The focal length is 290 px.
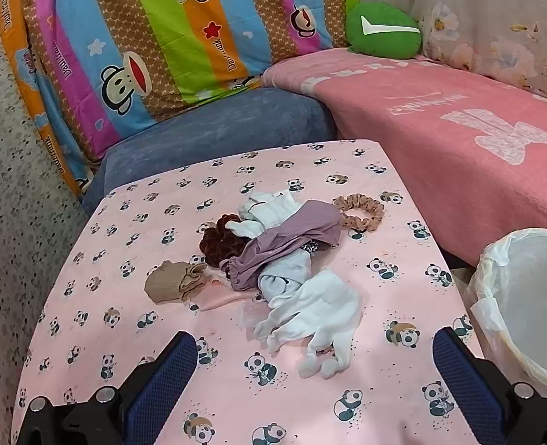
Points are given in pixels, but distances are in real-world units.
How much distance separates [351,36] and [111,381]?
144.1 centimetres

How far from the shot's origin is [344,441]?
190 millimetres

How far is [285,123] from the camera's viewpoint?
82.4 cm

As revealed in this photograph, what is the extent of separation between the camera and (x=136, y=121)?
0.942 metres

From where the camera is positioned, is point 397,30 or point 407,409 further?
point 397,30

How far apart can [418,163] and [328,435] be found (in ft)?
1.748

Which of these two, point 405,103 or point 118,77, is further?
point 118,77

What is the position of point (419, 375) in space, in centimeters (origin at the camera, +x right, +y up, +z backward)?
(13.3, -14.2, -21.7)

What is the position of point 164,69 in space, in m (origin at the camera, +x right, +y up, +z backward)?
(-0.405, 0.550, -0.882)

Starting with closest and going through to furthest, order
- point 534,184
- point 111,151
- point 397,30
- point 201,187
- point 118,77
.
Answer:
point 534,184, point 201,187, point 118,77, point 111,151, point 397,30

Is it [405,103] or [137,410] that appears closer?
[137,410]

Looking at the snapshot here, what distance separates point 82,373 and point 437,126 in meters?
0.735

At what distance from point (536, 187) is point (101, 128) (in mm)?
1212

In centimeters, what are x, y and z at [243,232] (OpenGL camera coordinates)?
(-3.7, -1.2, -35.0)

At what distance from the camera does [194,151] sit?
0.744 meters

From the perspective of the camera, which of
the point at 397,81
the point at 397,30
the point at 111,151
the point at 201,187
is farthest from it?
the point at 397,30

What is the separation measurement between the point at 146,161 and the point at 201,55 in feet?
1.579

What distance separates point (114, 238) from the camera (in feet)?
1.630

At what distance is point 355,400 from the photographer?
0.713ft

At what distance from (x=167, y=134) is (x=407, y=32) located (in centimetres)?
108.2

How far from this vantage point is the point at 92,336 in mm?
333

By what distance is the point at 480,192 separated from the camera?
0.413m

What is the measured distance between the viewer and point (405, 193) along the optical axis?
1.381ft
